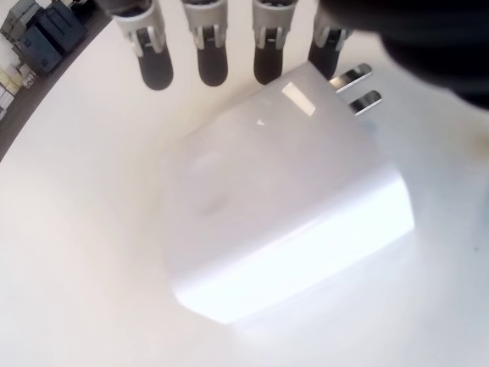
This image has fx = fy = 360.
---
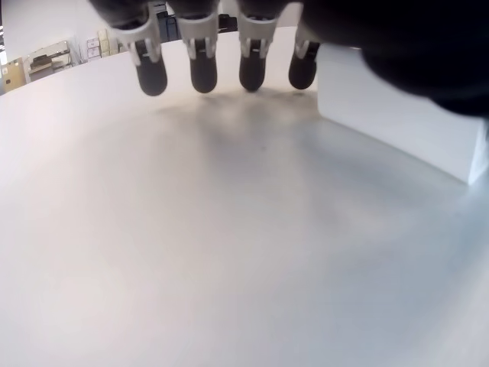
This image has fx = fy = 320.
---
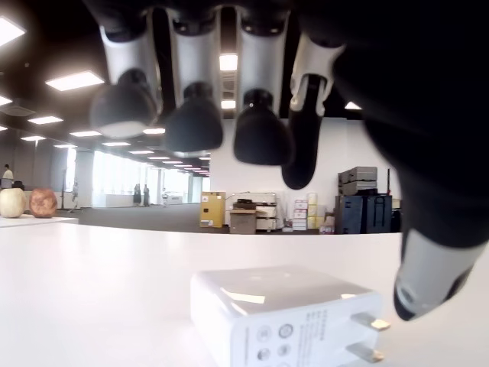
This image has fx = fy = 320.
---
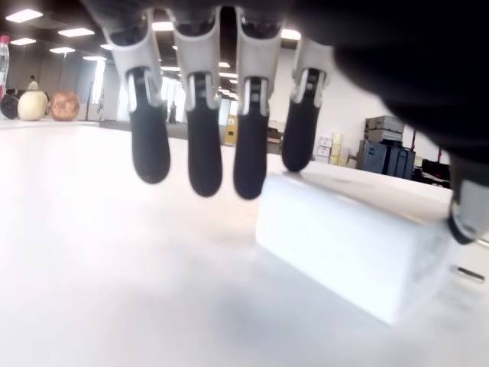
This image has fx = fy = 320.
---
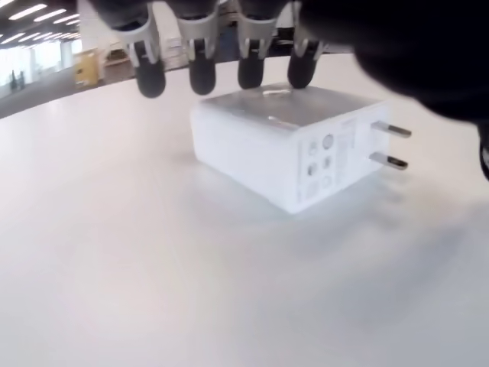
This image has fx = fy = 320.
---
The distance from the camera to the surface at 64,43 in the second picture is 4039 millimetres.
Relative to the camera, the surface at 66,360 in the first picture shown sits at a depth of 119 millimetres.
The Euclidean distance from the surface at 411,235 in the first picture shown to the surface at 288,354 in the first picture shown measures 44 millimetres.
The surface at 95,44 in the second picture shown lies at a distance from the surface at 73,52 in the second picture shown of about 429 millimetres.
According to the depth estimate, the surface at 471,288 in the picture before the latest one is 96 millimetres from the camera.
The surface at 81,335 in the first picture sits 122 millimetres from the camera.
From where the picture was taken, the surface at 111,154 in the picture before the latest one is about 281 millimetres away.
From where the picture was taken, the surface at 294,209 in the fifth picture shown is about 96 millimetres away.
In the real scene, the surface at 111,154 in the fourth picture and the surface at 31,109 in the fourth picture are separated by 463 millimetres, point to point.
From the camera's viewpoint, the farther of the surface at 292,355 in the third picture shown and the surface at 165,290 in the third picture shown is the surface at 165,290 in the third picture shown.
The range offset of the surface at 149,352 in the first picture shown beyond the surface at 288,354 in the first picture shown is 21 millimetres.
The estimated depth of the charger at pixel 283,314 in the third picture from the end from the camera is 90 millimetres.
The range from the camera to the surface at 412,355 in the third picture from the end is 98 millimetres.
